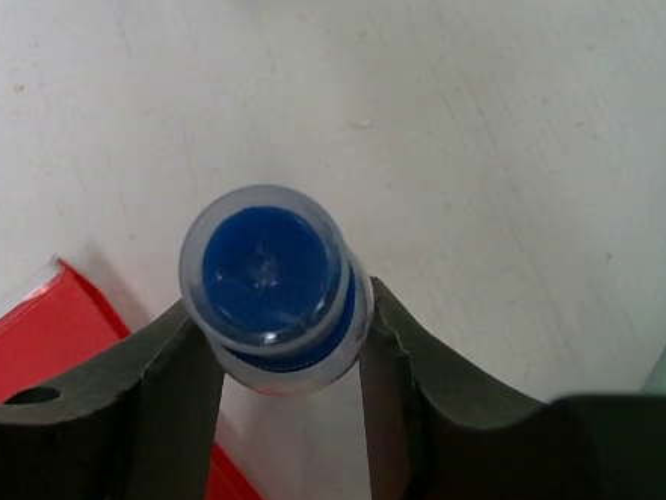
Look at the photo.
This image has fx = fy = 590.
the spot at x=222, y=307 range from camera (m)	0.088
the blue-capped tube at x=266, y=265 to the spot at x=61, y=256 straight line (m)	0.124
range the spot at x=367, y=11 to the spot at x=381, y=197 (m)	0.068
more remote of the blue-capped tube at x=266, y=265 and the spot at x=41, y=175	spot at x=41, y=175
